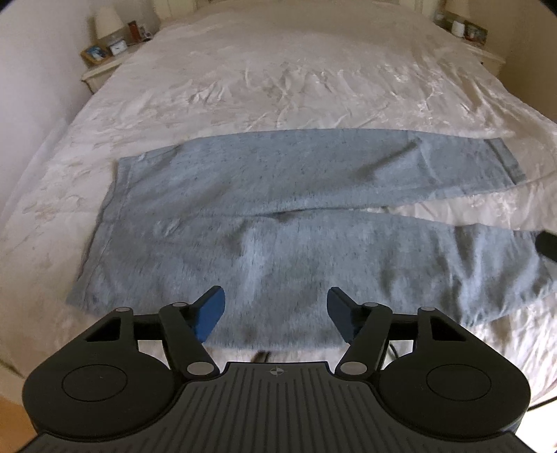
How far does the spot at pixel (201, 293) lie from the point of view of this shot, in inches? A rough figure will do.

Around 13 in.

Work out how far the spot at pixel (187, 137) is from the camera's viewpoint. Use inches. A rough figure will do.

Around 20 in.

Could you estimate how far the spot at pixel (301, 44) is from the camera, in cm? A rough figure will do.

Around 74 cm.

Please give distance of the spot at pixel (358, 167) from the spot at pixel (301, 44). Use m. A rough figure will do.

Around 0.66 m.

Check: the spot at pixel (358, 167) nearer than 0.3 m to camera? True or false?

False.

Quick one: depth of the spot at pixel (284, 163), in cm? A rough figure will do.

Around 44 cm.

